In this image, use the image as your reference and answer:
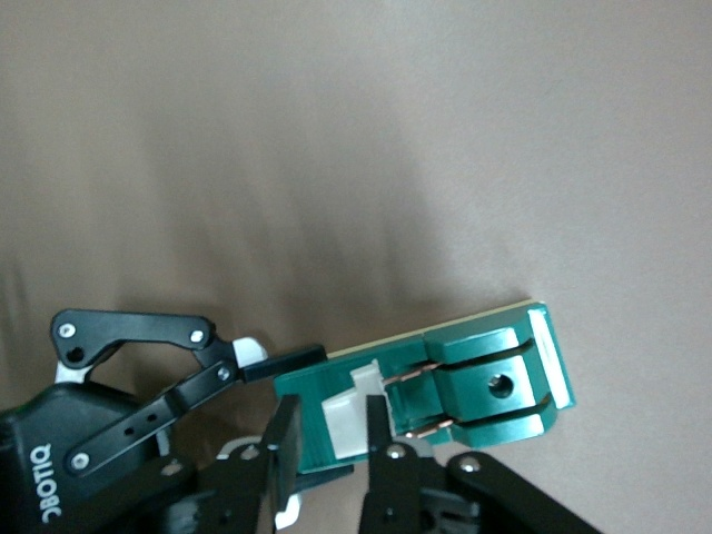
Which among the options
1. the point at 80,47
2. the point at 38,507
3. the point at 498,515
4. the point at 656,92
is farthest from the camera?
the point at 80,47

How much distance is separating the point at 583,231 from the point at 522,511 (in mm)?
142

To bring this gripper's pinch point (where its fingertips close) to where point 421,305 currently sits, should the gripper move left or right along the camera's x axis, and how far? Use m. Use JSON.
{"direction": "right", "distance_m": 0.040}

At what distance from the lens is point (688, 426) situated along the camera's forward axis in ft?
0.616

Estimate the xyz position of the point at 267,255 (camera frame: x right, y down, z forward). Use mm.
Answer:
(-46, -7, 216)

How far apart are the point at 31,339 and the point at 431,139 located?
9.34 inches

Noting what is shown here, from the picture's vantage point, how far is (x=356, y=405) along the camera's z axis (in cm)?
16.2

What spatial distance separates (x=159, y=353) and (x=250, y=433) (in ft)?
0.206

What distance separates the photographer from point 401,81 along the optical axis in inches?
8.23

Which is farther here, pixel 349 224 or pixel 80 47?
pixel 80 47

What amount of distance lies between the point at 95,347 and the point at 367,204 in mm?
131

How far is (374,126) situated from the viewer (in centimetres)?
21.0

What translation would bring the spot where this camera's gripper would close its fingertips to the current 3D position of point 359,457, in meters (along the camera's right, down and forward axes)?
(0.011, 0.017, 0.010)

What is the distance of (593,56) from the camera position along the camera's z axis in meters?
0.197

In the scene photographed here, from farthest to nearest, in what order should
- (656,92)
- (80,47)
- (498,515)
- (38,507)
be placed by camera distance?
(80,47)
(656,92)
(38,507)
(498,515)

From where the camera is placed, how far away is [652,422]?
0.622ft

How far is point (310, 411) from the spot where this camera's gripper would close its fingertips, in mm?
21

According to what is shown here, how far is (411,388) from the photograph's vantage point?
17.3 cm

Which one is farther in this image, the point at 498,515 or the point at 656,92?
the point at 656,92

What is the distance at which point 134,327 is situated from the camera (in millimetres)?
169

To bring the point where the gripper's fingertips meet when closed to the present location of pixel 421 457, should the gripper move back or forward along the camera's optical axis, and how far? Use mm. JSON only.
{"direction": "back", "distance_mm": 41}

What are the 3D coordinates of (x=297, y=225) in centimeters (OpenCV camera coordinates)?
(-3.0, -2.2, 21.4)

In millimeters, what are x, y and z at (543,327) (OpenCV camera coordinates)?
(71, 23, 165)

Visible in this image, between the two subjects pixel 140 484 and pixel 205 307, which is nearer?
pixel 140 484

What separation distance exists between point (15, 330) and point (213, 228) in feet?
0.418

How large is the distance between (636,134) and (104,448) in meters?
0.257

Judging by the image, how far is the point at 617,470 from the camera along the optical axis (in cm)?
19.1
